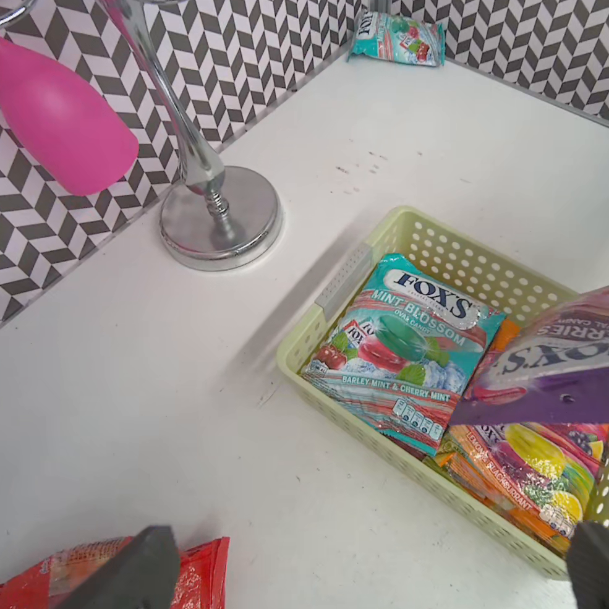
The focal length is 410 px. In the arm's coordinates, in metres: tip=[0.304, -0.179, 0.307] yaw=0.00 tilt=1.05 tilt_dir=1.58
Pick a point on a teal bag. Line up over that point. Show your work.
Teal bag: at (399, 350)
Spot straight below the gripper: (356, 571)
Offset right in the picture ~ 0.041 m
Offset up in the picture ~ 0.158 m
Picture right, in the arm's axes = (cos(yaw), sin(yaw)) = (cos(0.00), sin(0.00)) = (1.000, 0.000)
Picture up, in the arm's axes = (-sin(yaw), cos(yaw)) = (0.000, 1.000)
Move = offset right * picture right + offset up * picture up = 0.041 * (1.000, 0.000) + 0.158 * (0.000, 1.000) = (0.041, 0.158) m
Target = tip + move = (0.304, -0.179) + (0.041, 0.158) = (0.345, -0.021) m
Distance to move = sqrt(0.041**2 + 0.158**2) = 0.163 m
Already lined up (within 0.02 m)? 0.163 >= 0.02, so no
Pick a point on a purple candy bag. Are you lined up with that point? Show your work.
Purple candy bag: at (591, 379)
Spot straight below the gripper: (356, 571)
Offset right in the picture ~ 0.116 m
Offset up in the picture ~ 0.071 m
Picture right, in the arm's axes = (cos(yaw), sin(yaw)) = (cos(0.00), sin(0.00)) = (1.000, 0.000)
Picture up, in the arm's axes = (-sin(yaw), cos(yaw)) = (0.000, 1.000)
Move = offset right * picture right + offset up * picture up = 0.116 * (1.000, 0.000) + 0.071 * (0.000, 1.000) = (0.116, 0.071) m
Target = tip + move = (0.304, -0.179) + (0.116, 0.071) = (0.420, -0.108) m
Distance to move = sqrt(0.116**2 + 0.071**2) = 0.136 m
Lined up (within 0.02 m)? 0.136 >= 0.02, so no
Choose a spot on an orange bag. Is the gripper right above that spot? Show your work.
Orange bag: at (527, 470)
Spot straight below the gripper: (356, 571)
Offset right in the picture ~ 0.132 m
Offset up in the picture ~ 0.062 m
Picture right, in the arm's axes = (cos(yaw), sin(yaw)) = (cos(0.00), sin(0.00)) = (1.000, 0.000)
Picture up, in the arm's axes = (-sin(yaw), cos(yaw)) = (0.000, 1.000)
Move = offset right * picture right + offset up * picture up = 0.132 * (1.000, 0.000) + 0.062 * (0.000, 1.000) = (0.132, 0.062) m
Target = tip + move = (0.304, -0.179) + (0.132, 0.062) = (0.436, -0.117) m
Distance to move = sqrt(0.132**2 + 0.062**2) = 0.146 m
Lined up (within 0.02 m)? 0.146 >= 0.02, so no
